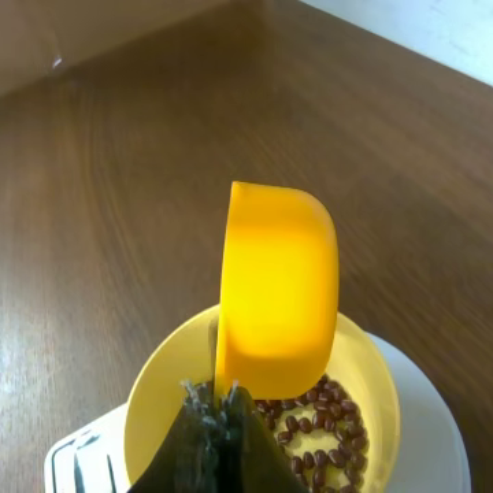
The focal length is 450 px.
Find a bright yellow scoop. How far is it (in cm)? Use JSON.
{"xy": [280, 278], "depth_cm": 10.8}
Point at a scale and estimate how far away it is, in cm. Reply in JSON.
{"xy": [85, 467], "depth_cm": 26.0}
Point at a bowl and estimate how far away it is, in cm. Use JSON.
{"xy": [180, 362], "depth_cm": 23.2}
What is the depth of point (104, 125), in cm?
60.9
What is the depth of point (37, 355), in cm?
35.4
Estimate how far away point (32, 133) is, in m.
0.652
